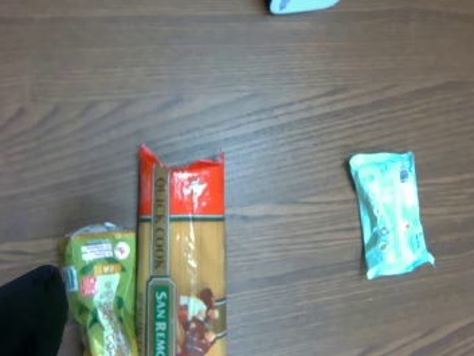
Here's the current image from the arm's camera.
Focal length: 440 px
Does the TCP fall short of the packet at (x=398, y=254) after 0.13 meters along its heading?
Yes
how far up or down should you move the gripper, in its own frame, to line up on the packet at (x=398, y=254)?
0.250 meters down
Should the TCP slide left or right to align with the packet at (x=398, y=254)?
Right
